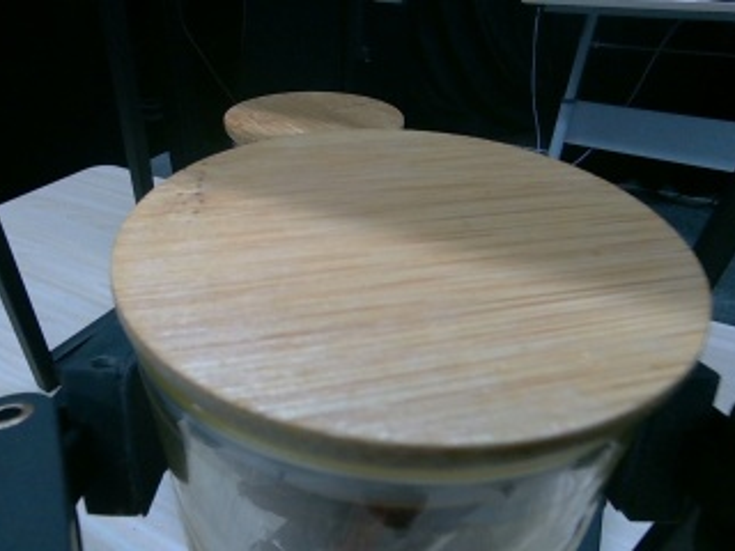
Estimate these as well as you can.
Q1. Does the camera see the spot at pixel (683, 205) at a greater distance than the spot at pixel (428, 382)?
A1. yes

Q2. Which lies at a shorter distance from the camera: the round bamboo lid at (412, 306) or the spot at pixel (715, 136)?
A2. the round bamboo lid at (412, 306)

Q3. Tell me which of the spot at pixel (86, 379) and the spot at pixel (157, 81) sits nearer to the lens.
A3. the spot at pixel (86, 379)

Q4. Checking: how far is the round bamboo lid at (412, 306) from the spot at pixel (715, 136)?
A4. roughly 1.934 metres

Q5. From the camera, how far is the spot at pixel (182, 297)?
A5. roughly 0.058 metres

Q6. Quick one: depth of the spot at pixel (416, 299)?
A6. roughly 0.061 metres

